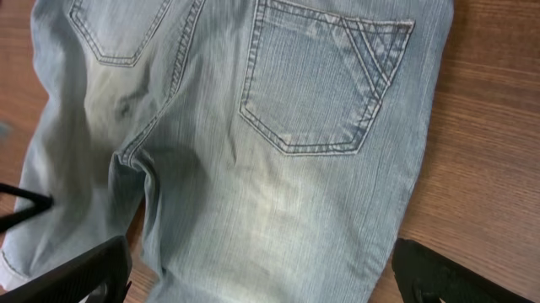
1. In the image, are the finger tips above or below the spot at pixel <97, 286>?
Above.
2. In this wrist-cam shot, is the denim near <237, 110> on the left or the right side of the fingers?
left
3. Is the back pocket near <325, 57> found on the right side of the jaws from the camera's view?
Yes.
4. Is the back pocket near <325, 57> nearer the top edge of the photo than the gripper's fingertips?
Yes.
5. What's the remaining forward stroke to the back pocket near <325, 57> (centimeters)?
17.7
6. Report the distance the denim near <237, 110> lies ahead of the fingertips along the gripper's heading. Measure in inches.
7.5
